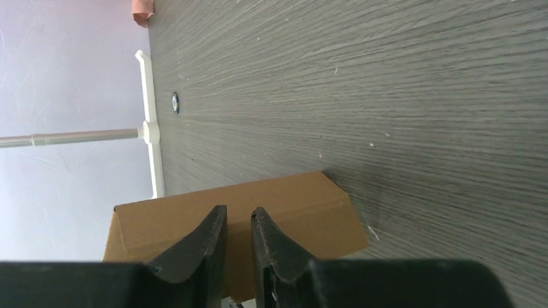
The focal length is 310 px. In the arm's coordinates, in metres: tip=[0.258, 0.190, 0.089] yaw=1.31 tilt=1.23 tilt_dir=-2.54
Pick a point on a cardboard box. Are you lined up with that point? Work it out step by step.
Cardboard box: pixel (306, 204)
Going straight down, the gripper lands at: (308, 200)
Error right in the image ≈ -0.003 m
Error up in the image ≈ -0.003 m
Image right, in the arm's axes = (cos(yaw), sin(yaw)) = (cos(1.31), sin(1.31)) = (0.258, 0.966)
Image up, in the arm's axes = (-sin(yaw), cos(yaw)) = (-0.966, 0.258)
Move = error right · image right + error up · image up = -0.003 · (0.258, 0.966) + (-0.003) · (-0.966, 0.258) = (0.002, -0.004) m
Goal = tip + move = (0.258, 0.190) + (0.002, -0.004) = (0.260, 0.186) m
Length of the move = √(0.002² + (-0.004)²) = 0.004 m
Lined up (within 0.02 m)? 0.004 < 0.02, so yes
